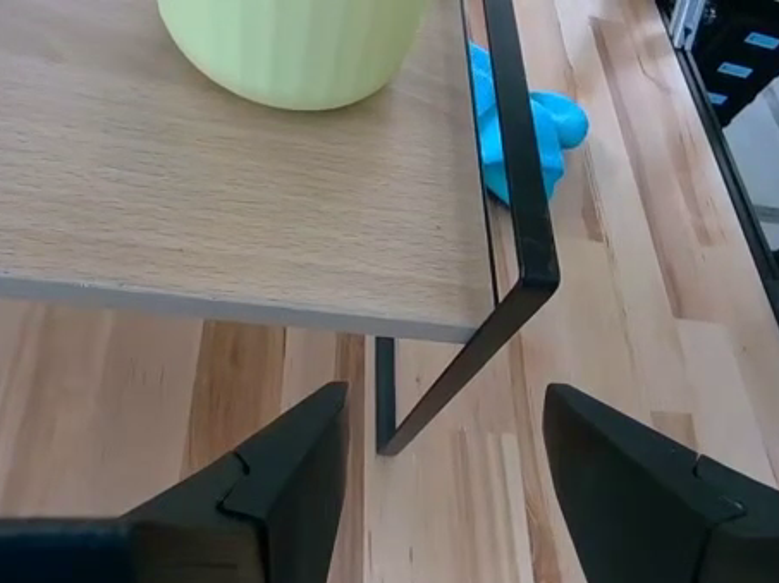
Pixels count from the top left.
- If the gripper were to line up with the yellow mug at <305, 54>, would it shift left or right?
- Horizontally, the yellow mug at <305, 54> is offset from the gripper to the left.
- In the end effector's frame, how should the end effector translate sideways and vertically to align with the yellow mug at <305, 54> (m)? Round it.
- The in-plane displacement from the gripper axis to the yellow mug at <305, 54> amounts to 0.04m to the left and 0.07m up.
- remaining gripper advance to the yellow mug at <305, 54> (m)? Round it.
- Along the gripper's pointing direction, the yellow mug at <305, 54> lies ahead of the fingertips by 0.08m.
